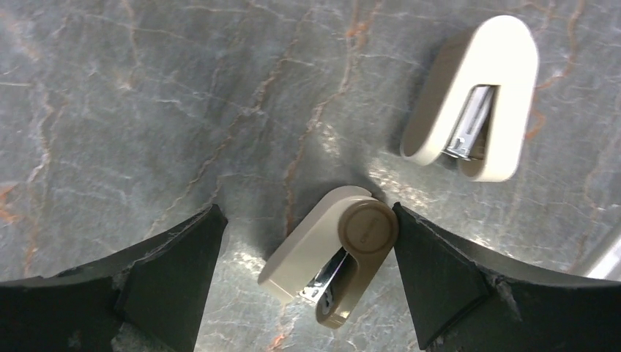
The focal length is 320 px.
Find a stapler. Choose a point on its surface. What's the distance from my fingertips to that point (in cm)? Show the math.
Where the fingertips would meet: pixel (305, 212), depth ≈ 15.0 cm
Stapler: pixel (469, 120), depth ≈ 13.2 cm
Ahead = object depth - fingertip depth = 13.2 - 15.0 = -1.8 cm
Right of the fingertips ≈ 6.9 cm
Down from the fingertips ≈ -4.0 cm
Distance = √(ahead² + right² + down²) = √((-1.8)² + 6.9² + (-4.0)²) = 8.2 cm
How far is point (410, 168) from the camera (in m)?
0.16
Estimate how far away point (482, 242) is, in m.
0.17
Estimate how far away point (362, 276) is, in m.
0.13
